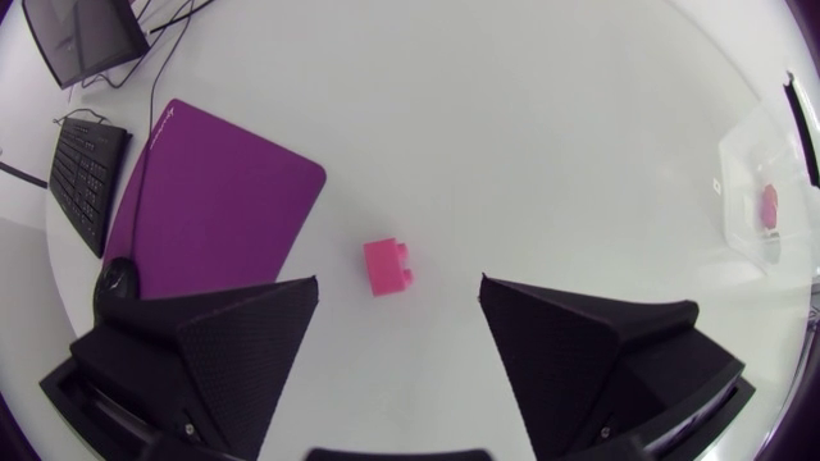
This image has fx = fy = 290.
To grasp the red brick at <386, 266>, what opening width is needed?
Approx. 2.3 cm

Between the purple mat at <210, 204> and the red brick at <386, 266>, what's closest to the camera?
The red brick

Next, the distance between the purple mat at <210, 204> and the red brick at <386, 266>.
Approx. 17.0 cm

